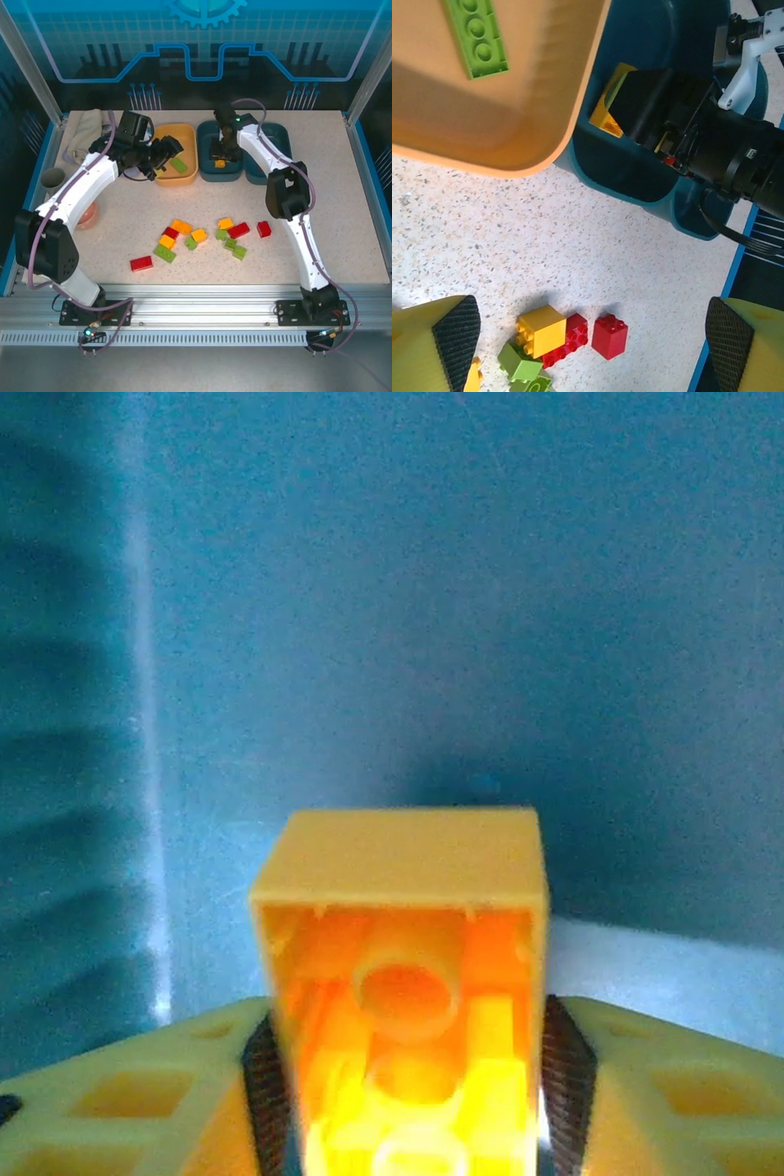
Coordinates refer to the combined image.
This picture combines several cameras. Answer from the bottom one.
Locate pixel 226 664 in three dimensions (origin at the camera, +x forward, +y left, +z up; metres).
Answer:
(0.117, 0.030, 0.021)

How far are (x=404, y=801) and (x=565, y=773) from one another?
28mm

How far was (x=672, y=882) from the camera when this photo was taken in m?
0.10

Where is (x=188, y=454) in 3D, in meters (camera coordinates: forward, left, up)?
(0.111, 0.035, 0.057)

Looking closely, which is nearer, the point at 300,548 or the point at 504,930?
the point at 504,930

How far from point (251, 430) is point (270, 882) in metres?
0.08

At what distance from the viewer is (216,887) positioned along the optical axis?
126mm

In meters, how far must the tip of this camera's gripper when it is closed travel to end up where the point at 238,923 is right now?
0.05

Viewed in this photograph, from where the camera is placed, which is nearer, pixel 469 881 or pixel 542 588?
pixel 469 881

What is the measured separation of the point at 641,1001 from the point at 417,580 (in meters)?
0.08

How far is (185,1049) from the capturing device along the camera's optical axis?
2.87 inches

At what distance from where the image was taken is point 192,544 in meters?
0.11

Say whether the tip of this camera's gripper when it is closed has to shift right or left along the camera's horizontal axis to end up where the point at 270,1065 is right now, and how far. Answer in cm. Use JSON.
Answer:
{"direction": "left", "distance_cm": 1.9}

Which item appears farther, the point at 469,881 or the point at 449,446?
the point at 449,446

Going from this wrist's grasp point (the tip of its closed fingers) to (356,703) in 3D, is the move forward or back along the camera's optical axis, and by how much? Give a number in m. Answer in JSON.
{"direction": "forward", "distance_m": 0.019}

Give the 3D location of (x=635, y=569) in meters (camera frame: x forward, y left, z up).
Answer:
(0.096, -0.037, 0.033)

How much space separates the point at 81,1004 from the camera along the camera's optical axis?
121mm

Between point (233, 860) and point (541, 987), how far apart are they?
69 millimetres

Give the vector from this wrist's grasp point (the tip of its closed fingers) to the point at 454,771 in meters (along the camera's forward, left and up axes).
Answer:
(0.017, -0.007, 0.038)

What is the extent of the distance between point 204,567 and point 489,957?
3.26 inches

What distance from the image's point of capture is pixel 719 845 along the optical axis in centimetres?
10.0

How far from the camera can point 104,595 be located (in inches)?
4.55

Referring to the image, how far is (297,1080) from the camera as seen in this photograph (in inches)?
3.28

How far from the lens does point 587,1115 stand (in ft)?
0.23

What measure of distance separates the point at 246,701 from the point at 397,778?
31mm
